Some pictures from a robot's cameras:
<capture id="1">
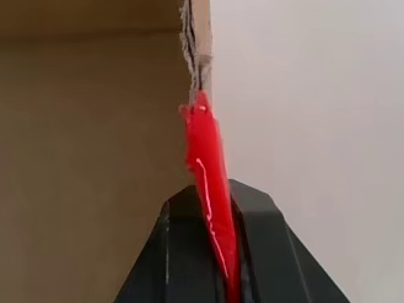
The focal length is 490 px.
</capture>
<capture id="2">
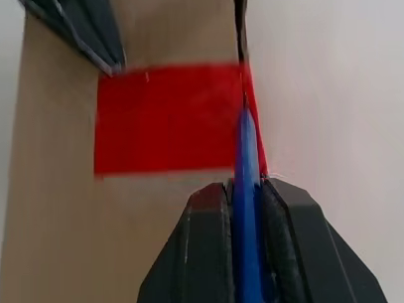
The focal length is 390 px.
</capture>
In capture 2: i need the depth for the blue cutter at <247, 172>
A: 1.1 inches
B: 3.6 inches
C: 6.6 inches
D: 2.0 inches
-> B
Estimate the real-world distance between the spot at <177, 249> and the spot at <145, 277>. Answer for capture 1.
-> 0.2 inches
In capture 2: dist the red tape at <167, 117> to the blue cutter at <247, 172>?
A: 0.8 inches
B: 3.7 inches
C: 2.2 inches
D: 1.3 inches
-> C
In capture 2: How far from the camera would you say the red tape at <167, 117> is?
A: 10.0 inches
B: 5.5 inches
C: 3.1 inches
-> B
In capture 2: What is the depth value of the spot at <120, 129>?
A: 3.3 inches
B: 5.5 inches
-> B
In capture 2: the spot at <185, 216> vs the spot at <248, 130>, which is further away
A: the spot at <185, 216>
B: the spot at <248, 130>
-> B
